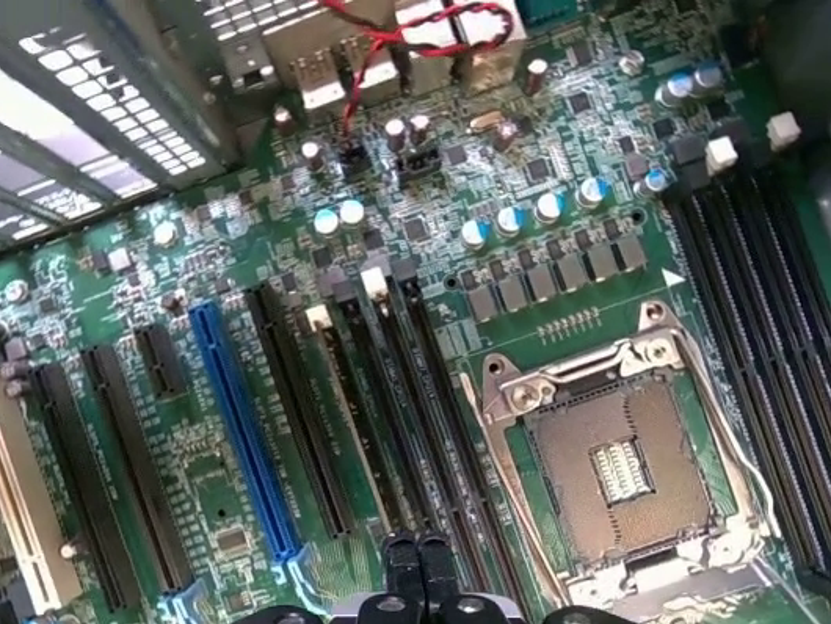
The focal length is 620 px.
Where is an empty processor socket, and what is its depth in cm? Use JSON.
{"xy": [626, 472], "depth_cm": 20.7}
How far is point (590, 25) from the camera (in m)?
0.208
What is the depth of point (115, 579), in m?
0.210
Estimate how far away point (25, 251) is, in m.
0.220
